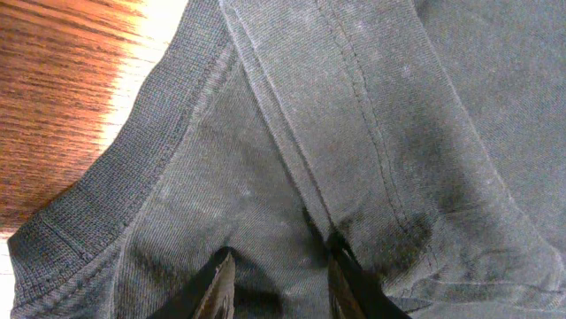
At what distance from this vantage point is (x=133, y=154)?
87mm

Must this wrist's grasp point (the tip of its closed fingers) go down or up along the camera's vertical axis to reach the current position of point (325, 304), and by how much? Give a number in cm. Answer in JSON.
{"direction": "down", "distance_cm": 2.1}

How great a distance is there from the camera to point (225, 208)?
9.5 cm

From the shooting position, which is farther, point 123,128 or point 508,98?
point 508,98

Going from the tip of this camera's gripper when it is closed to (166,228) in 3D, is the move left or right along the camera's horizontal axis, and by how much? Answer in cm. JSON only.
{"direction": "left", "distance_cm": 3.6}

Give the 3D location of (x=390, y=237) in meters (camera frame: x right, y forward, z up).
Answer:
(0.041, 0.109, -0.029)

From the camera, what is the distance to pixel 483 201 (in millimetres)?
114

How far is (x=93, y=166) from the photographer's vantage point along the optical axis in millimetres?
87

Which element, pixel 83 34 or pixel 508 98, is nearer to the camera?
pixel 83 34

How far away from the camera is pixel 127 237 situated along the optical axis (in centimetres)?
8.9

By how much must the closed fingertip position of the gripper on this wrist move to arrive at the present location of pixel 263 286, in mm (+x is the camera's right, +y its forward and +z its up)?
(-6, 6, -11)

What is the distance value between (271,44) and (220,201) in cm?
5.2

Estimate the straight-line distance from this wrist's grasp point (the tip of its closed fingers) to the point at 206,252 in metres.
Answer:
0.03

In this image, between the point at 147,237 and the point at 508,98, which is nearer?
the point at 147,237

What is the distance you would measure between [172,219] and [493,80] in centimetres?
12.7

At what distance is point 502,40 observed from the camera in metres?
0.10

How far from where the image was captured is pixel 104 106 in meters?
0.09

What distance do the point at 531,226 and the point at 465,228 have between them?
34 millimetres

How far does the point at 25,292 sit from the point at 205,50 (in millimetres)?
90

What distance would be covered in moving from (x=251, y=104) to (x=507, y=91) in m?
0.10

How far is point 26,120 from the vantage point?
0.274 ft

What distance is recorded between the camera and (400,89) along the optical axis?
0.10 m

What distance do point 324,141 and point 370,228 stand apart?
3.9cm

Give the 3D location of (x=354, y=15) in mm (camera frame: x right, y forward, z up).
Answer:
(22, 90, 46)

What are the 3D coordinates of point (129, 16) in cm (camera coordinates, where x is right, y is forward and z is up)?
(-4.6, 8.5, 4.3)
